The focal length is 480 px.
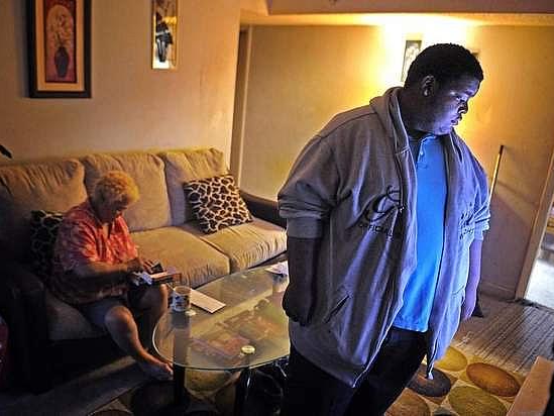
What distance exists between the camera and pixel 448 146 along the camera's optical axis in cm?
125

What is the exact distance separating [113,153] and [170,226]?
21.9 inches

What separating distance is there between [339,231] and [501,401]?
1646 millimetres

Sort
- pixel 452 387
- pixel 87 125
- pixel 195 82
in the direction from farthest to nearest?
1. pixel 195 82
2. pixel 87 125
3. pixel 452 387

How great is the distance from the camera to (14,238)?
2213 millimetres

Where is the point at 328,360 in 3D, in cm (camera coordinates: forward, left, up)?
(121, -13, -38)

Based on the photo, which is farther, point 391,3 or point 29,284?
point 391,3

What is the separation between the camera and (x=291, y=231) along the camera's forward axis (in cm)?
118

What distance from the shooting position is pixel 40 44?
2.43 meters

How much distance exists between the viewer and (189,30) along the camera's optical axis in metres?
3.12

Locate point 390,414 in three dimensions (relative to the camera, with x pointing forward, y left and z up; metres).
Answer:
(2.08, -0.48, -0.88)

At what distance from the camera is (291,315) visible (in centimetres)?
122

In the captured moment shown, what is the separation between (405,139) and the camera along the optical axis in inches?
44.2

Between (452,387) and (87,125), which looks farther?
(87,125)

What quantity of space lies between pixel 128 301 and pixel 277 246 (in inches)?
44.3

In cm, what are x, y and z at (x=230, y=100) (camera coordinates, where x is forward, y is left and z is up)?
(357, 34, 79)

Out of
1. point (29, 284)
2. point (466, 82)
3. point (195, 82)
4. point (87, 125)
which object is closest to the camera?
point (466, 82)

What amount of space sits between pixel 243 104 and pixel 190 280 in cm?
250

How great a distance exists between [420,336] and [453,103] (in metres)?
0.60

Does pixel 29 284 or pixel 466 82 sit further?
pixel 29 284

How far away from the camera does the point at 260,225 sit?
3.14 meters

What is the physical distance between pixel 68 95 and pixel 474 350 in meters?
2.62

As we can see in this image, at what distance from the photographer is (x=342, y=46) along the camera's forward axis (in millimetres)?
3899
